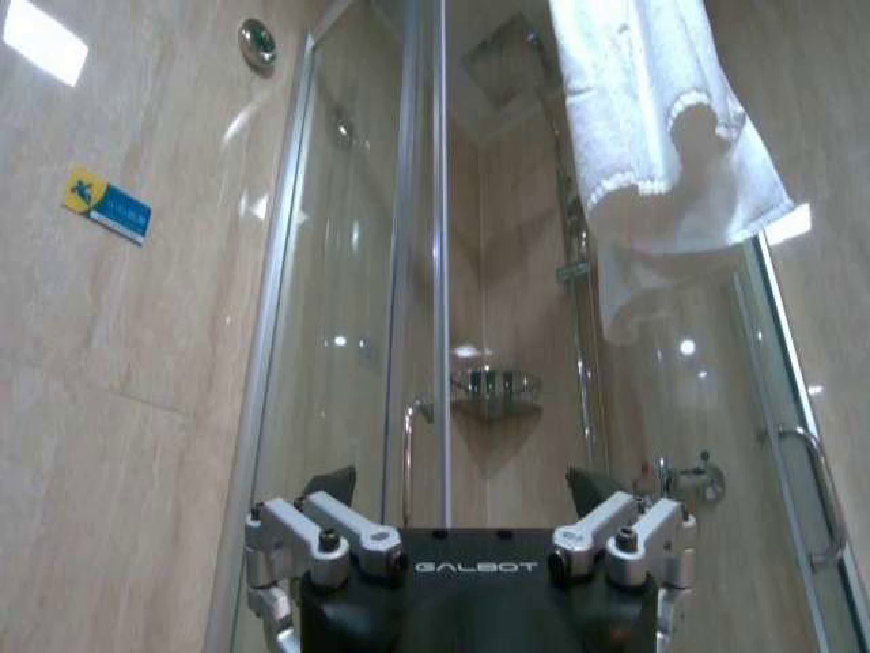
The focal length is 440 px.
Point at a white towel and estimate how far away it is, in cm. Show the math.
Position in the image: (677, 177)
Endpoints: (576, 167), (758, 133)
Size in the image = √((758 − 576)² + (167 − 133)²) = 185 px
Real size ≈ 24.5 cm
Depth = focal length × real size ÷ size in the image = 440 × 24.5 ÷ 185 = 58.3 cm
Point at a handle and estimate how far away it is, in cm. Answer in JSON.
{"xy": [832, 554], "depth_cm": 60.6}
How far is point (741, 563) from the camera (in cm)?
100.7
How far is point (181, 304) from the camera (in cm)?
80.5
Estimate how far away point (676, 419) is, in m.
1.158
